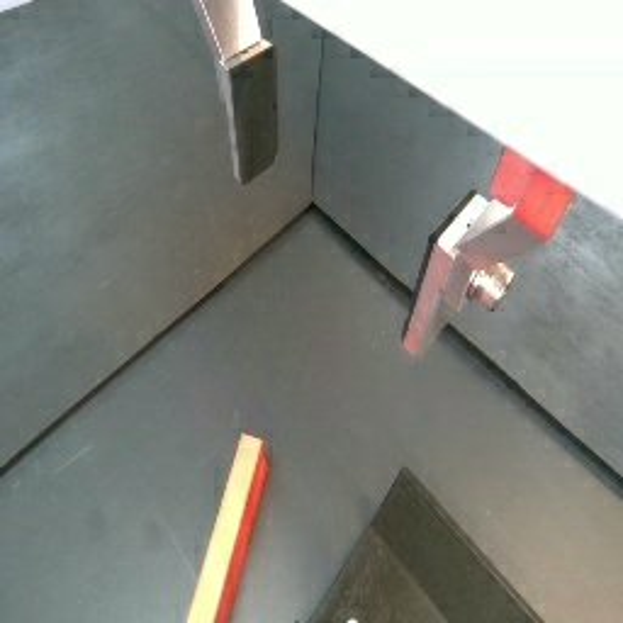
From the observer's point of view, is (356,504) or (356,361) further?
(356,361)

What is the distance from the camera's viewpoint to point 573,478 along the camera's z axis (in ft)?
0.930

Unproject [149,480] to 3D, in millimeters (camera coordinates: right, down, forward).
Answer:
(-115, 93, 281)

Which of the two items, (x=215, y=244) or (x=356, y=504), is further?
(x=215, y=244)

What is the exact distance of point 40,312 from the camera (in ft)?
0.938

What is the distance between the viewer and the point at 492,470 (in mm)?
286

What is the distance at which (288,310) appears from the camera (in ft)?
1.161

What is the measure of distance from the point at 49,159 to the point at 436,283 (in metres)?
0.299

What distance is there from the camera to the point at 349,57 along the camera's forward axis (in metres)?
0.387

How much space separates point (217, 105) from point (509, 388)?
317 mm

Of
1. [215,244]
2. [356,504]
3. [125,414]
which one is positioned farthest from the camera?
[215,244]

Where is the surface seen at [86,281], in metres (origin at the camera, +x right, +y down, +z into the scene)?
(-0.173, -0.020, 0.301)

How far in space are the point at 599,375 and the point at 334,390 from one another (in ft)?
0.654

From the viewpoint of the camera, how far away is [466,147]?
0.331 m

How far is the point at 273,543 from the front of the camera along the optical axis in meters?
0.261

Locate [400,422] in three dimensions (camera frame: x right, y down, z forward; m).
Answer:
(0.077, 0.065, 0.304)

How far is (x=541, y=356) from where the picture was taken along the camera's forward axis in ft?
0.986

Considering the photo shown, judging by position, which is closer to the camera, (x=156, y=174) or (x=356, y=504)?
(x=356, y=504)

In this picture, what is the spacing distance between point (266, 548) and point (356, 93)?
1.058 feet

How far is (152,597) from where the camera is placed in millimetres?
246

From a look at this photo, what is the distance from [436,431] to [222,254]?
221 millimetres

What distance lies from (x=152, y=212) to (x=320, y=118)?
0.191 meters

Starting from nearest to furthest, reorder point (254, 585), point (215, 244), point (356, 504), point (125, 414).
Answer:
point (254, 585)
point (356, 504)
point (125, 414)
point (215, 244)
